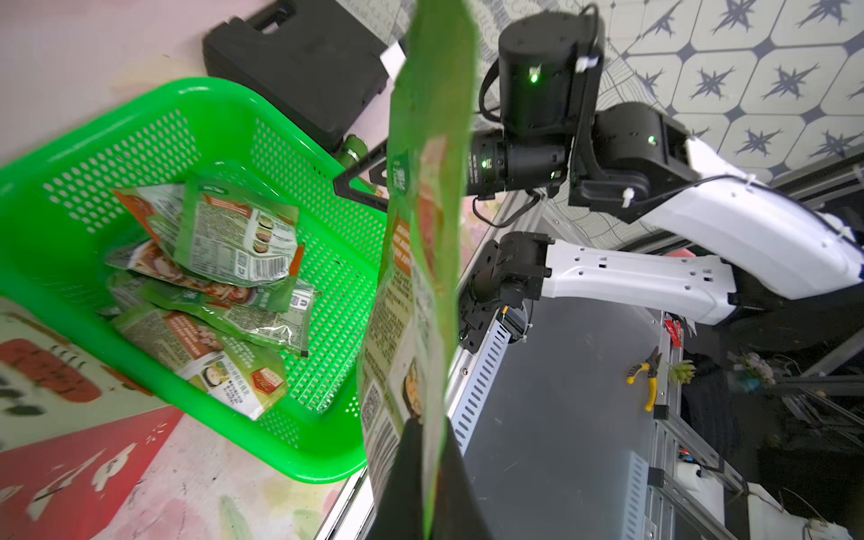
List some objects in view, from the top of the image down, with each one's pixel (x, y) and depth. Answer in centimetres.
black plastic case: [318, 65]; 44.7 cm
green plastic basket: [68, 231]; 28.8 cm
yellow pliers: [651, 365]; 67.7 cm

